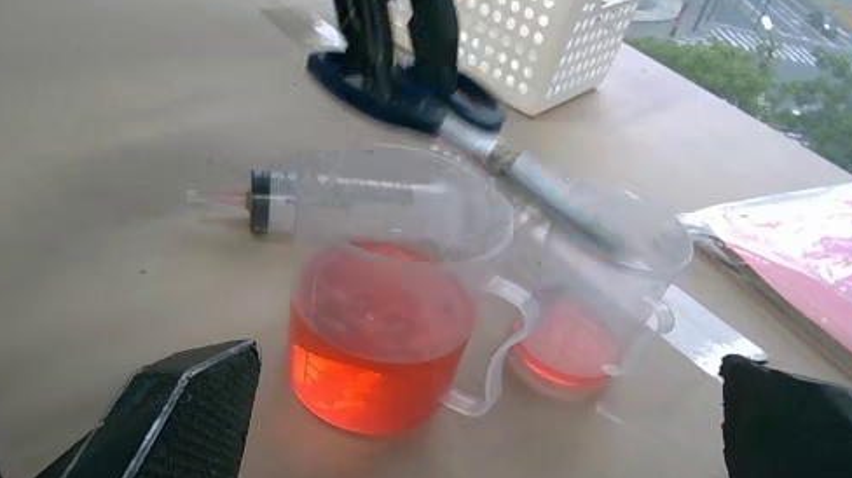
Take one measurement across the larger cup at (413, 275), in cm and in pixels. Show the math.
Real size ≈ 12.6 cm
Opposite edges: (413, 149), (413, 426)
Size in pixels = 426 - 149 = 277 px
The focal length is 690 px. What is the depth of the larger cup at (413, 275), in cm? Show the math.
Distance from the camera = focal length * real size / size in pixels = 690 * 12.6 / 277 = 31.4 cm
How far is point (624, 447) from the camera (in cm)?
34.3
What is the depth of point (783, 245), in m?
0.486
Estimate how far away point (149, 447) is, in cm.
6.7
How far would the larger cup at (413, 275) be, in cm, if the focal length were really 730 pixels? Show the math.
Distance from the camera = focal length * real size / size in pixels = 730 * 12.6 / 277 = 33.2 cm
